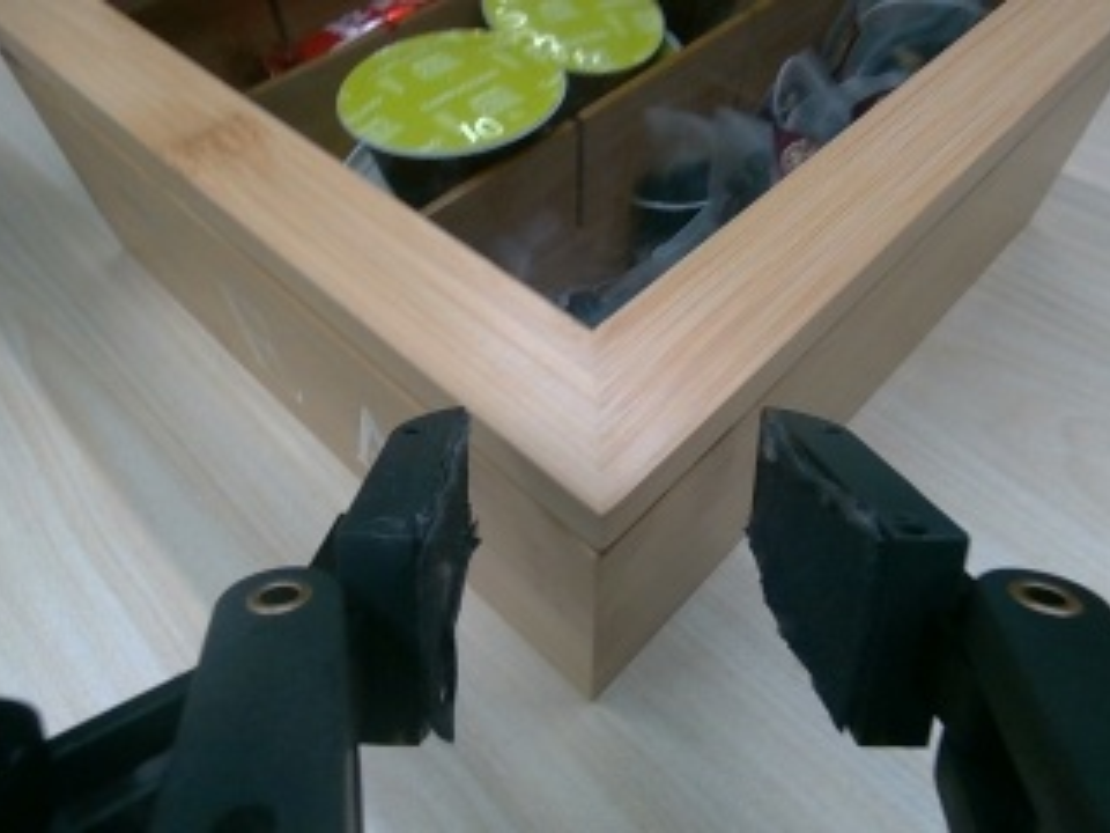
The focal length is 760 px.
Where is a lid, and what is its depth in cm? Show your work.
Location: (449, 95)
Edge pixels: (338, 95), (563, 95)
Apparent size = 563 - 338 = 225 px
True size ≈ 5.2 cm
Distance from the camera = focal length * true size / apparent size = 760 * 5.2 / 225 = 17.6 cm
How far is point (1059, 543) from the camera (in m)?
0.190
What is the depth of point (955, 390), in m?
0.219
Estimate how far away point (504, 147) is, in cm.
17.0
